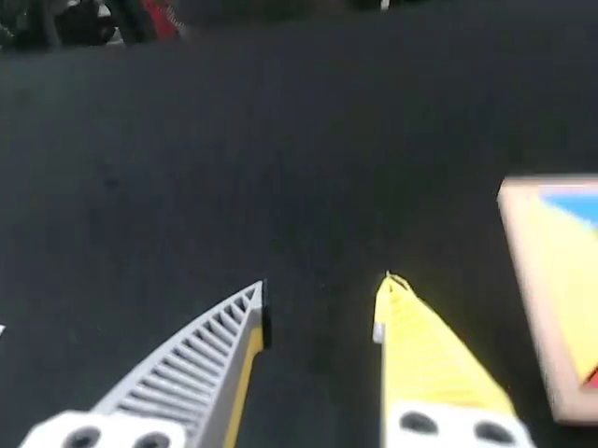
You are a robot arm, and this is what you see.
### Does the surface at (x=412, y=254) sit beyond the 10 centimeters mark from the camera? Answer yes or no.
yes

### Does the surface at (x=185, y=147) sit beyond the 80 centimeters mark from the camera? Answer yes or no.
no

### Does the surface at (x=551, y=295) sit beyond the 11 centimeters mark from the camera? Answer yes or no.
yes

### Does the surface at (x=520, y=245) sit beyond the 50 centimeters mark from the camera? Answer yes or no.
no

### Does the surface at (x=446, y=123) sit beyond the 50 centimeters mark from the camera? Answer yes or no.
no

### Does the surface at (x=566, y=269) sit beyond the 30 centimeters mark from the camera? Answer yes or no.
no

### Please estimate how far the surface at (x=278, y=47) lies from the surface at (x=185, y=147). [centimetres]
13.6 centimeters

